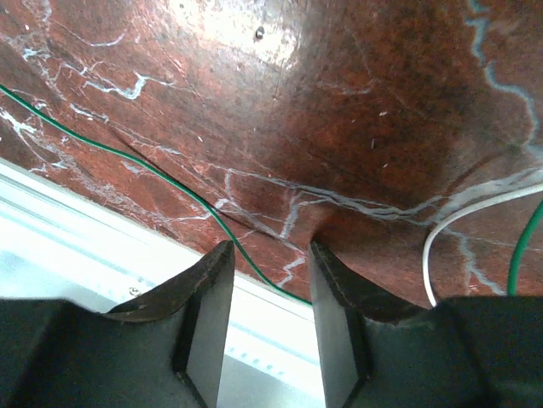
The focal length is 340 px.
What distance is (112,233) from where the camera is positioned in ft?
0.674

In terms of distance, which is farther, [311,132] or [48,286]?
[48,286]

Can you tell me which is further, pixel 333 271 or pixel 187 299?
pixel 333 271

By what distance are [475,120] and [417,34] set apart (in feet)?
0.093

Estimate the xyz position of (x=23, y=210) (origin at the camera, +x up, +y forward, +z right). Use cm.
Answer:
(-0.4, 22.3, -16.6)

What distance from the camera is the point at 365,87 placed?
0.306ft

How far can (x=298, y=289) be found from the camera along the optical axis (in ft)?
0.588

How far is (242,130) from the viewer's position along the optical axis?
0.388 ft

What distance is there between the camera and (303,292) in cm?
18.0

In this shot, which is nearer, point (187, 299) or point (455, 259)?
point (187, 299)

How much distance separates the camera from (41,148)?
0.169 meters

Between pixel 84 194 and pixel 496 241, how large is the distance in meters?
0.196

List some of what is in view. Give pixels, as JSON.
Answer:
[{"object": "white wire", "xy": [473, 207]}, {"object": "green wire", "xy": [179, 184]}]

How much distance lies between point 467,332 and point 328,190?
0.094m

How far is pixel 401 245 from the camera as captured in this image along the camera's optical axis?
0.428 feet

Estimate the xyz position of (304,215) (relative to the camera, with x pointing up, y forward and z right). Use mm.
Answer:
(-5, 138, 14)

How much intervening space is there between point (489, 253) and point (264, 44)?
0.105 metres

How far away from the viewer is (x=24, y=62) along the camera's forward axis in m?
0.131
